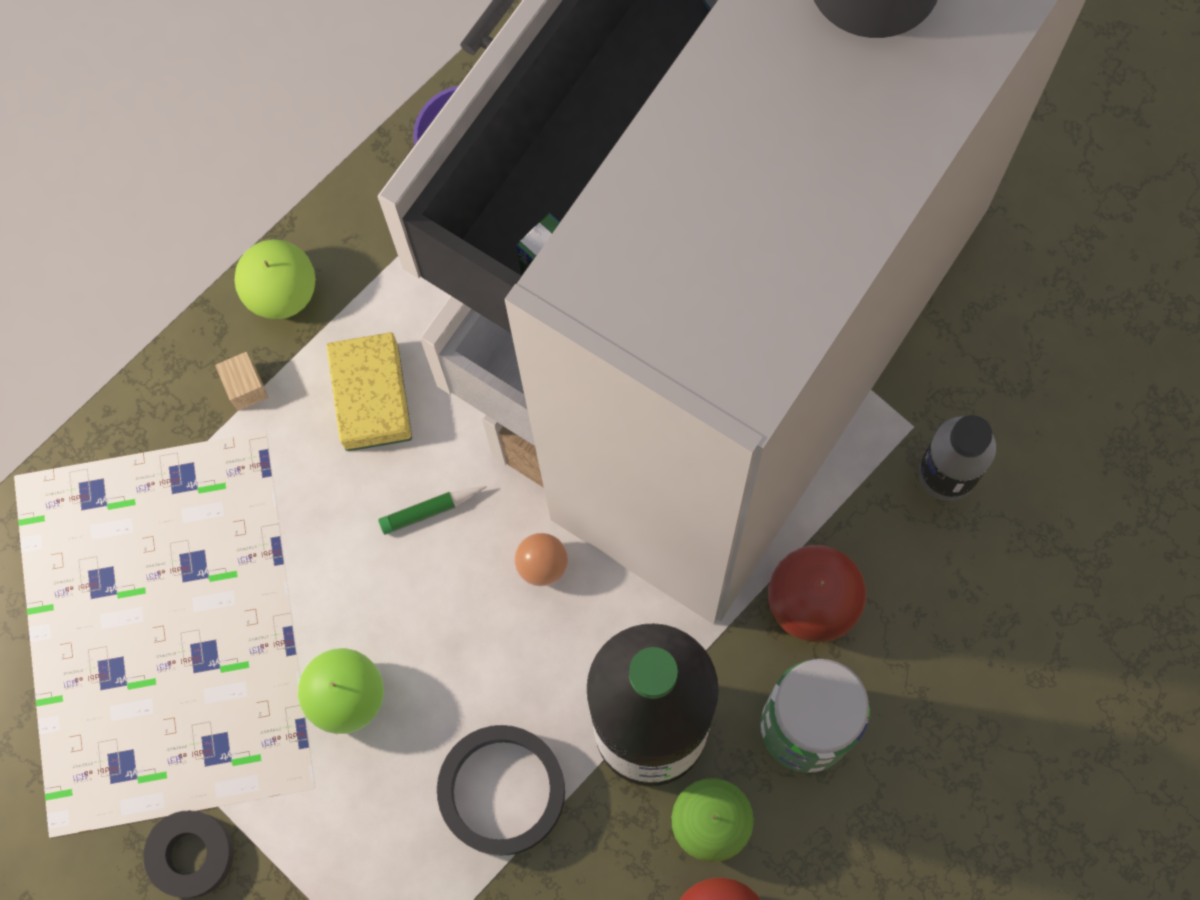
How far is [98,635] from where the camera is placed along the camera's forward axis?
1455mm

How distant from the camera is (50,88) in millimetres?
2557

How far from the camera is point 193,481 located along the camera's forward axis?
148.7 cm

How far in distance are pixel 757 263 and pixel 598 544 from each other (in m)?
0.504

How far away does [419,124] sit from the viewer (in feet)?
5.029

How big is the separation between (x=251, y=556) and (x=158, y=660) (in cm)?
11.0

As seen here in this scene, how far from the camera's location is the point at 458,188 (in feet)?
3.463

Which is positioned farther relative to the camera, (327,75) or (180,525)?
(327,75)

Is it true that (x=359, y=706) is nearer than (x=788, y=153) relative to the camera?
No

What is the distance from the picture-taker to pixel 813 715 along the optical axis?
1294 millimetres

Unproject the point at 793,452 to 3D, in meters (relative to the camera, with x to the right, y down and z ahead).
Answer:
(0.122, 0.002, 1.143)

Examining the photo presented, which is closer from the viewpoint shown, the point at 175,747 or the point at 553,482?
the point at 553,482

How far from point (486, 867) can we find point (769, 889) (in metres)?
0.219

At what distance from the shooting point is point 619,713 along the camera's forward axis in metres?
1.170

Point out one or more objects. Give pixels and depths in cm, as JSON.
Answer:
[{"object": "marker", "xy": [425, 509], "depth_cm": 146.2}, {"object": "block", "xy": [241, 381], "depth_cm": 147.7}]

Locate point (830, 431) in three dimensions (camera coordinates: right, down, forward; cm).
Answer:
(17.1, -1.4, 134.2)

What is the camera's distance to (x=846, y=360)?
43.66 inches

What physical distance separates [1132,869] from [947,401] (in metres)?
0.396
